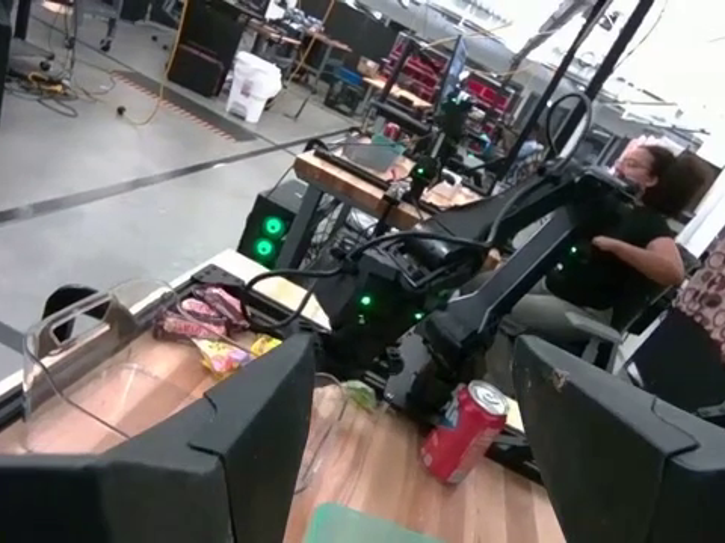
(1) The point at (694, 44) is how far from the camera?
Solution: 426.4 cm
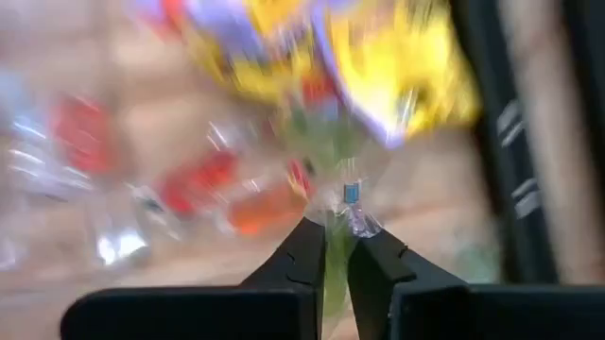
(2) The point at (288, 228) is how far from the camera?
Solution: 17.5 cm
